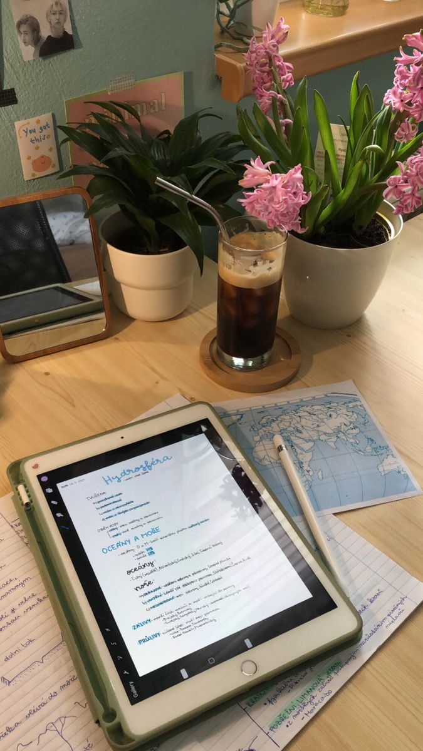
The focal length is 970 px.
Operator: How wide is the iced coffee glass from the gripper's point of view? Roughly is fine. Don't use digits.
Robot: Six centimetres.
Operator: Compute the depth of the white ceramic pot at column 335, row 278 in camera coordinates. Roughly is fine. Don't use digits.
Robot: One hundred four centimetres.
Operator: Would a 11 centimetres slot accommodate the white ceramic pot at column 335, row 278 widthwise? Answer yes or no.
Robot: No.
Operator: The white planter with plant at column 333, row 199 — how long is it? Roughly is fine. Don't use digits.
Robot: Thirty-three centimetres.
Operator: Longest side of the wooden coaster — how long? Roughly is fine. Don't use digits.
Robot: Ten centimetres.
Operator: Sanity check: how long is the iced coffee glass really? Roughly is fine. Don't use digits.
Robot: Sixteen centimetres.
Operator: How much does the world map printout measure along its longest side? Roughly is fine. Don't use digits.
Robot: Twenty-two centimetres.
Operator: How much distance separates the camera from the white planter with plant at column 333, row 199? Roughly is fine. Don't use digits.
Robot: One hundred three centimetres.
